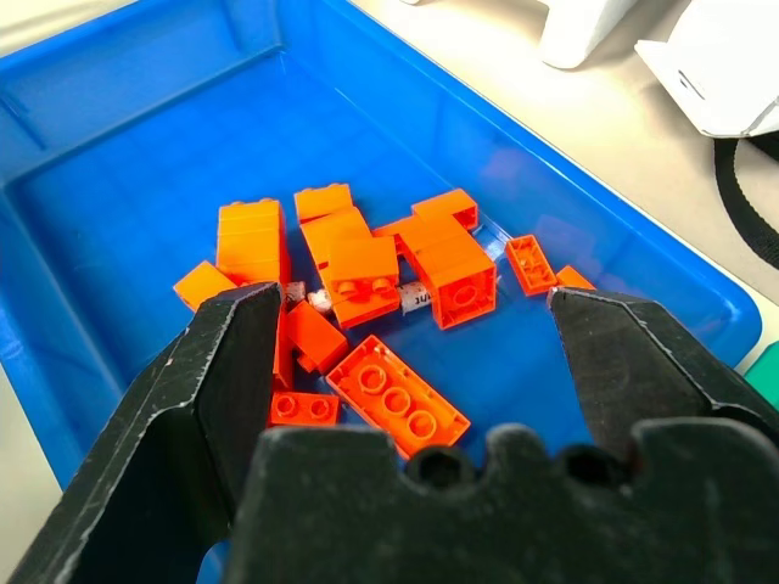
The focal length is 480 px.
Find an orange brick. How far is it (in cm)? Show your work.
Location: (203, 282)
Endpoints: (185, 302), (221, 272)
Span in the image = √((221 - 185)² + (302 - 272)²) = 47 px
Physical span ≈ 1.8 cm
Distance from the camera = focal length · physical span / span in the image = 480 · 1.8 / 47 = 18.4 cm
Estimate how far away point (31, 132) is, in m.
0.260
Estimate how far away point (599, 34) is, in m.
0.324
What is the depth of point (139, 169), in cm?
28.1
